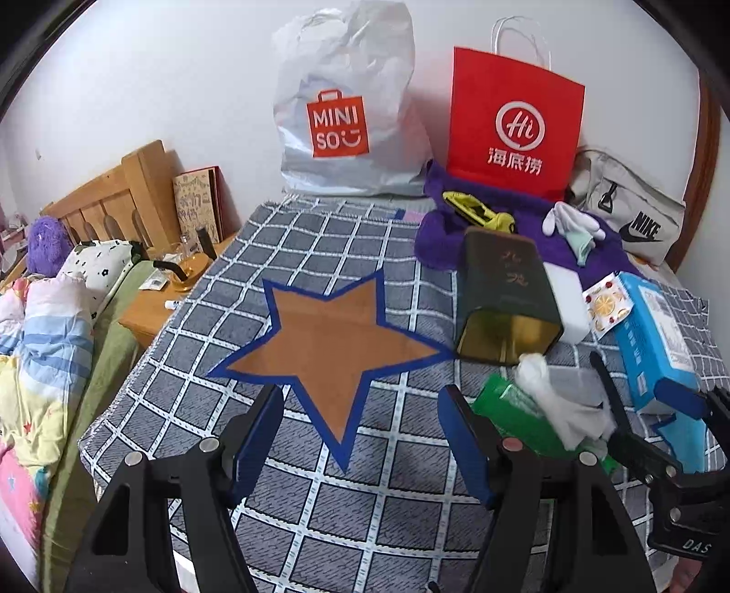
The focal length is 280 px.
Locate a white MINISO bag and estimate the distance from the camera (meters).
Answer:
(342, 114), 0.304 meters

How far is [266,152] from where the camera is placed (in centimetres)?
55.3

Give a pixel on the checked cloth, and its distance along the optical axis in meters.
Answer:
(319,501), 0.149 meters

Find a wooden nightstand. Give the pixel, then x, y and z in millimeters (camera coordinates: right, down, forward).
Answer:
(154,310), at (-463, -15, 509)

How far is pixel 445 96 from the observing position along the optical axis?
1.277 ft

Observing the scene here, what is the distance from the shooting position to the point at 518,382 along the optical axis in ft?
0.593

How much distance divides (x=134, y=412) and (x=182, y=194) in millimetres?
682

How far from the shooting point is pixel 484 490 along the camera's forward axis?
0.063 meters

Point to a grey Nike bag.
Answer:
(639,214)

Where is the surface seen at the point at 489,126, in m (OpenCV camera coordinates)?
(0.203, -0.302, 0.333)

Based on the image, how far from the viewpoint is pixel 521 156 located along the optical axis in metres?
0.349

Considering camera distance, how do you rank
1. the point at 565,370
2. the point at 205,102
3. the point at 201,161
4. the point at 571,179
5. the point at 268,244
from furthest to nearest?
the point at 201,161, the point at 205,102, the point at 571,179, the point at 268,244, the point at 565,370

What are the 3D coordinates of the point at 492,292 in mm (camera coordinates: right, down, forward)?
(96, -18, 188)

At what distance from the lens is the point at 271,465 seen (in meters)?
0.164

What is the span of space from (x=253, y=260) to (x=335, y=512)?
0.279 metres

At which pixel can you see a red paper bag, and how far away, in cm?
[515,122], 31.1 cm

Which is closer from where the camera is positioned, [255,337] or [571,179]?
[255,337]

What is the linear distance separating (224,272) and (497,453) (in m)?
0.311

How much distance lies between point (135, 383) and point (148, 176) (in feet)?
2.110

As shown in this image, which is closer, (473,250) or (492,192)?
(473,250)

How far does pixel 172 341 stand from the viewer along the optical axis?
0.742 ft

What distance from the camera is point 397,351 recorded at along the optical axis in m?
0.228
